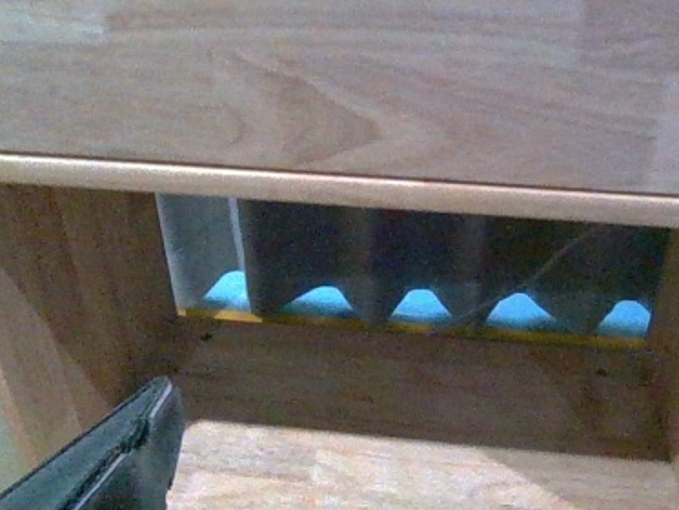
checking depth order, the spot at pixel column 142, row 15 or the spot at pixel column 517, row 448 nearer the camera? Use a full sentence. Looking at the spot at pixel column 142, row 15 and the spot at pixel column 517, row 448, the camera sits closer to the spot at pixel column 142, row 15.
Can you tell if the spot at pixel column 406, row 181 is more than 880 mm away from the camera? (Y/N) N
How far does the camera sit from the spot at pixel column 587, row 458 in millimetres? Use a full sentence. Seen from the camera, the spot at pixel column 587, row 458 lies at a depth of 689 mm.
